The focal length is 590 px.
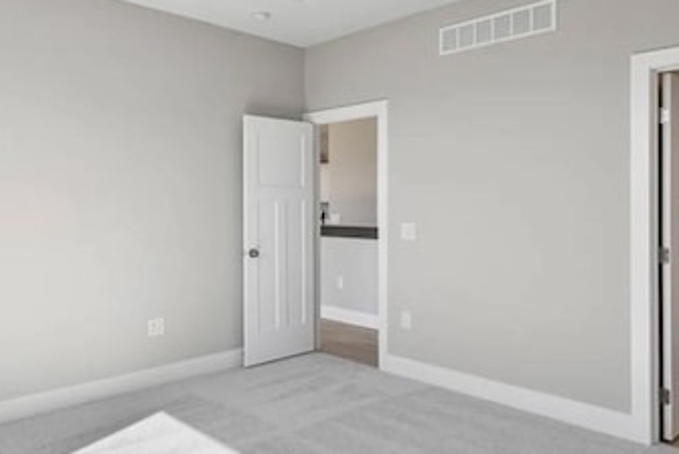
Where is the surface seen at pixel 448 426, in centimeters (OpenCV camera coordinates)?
(61, 115, 358)

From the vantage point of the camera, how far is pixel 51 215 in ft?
11.7

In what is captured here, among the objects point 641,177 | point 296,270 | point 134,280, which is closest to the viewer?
point 641,177

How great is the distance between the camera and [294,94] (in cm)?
517

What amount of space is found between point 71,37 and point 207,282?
79.1 inches

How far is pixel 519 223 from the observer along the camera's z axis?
391 cm

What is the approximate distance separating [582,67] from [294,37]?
7.59ft

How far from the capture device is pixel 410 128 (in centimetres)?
447

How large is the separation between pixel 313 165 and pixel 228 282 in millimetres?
1307

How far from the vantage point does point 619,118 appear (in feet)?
11.4

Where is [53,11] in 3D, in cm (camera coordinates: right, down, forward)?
(-182, -137, 351)

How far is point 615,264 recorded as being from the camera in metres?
3.54

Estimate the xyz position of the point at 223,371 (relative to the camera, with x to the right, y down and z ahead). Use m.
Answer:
(-0.91, 1.11, 4.52)

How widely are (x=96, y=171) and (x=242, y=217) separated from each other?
1.29m

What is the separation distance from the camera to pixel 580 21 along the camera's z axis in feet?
11.8

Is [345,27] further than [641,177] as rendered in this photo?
Yes

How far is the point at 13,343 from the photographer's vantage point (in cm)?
341

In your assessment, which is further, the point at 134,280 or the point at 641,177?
the point at 134,280

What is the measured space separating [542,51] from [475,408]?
7.45 ft

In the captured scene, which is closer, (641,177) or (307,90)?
(641,177)

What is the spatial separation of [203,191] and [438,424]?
2322 millimetres

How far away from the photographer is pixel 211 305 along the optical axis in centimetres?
453

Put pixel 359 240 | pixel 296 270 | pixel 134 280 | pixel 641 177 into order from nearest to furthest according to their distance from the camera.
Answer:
1. pixel 641 177
2. pixel 134 280
3. pixel 296 270
4. pixel 359 240
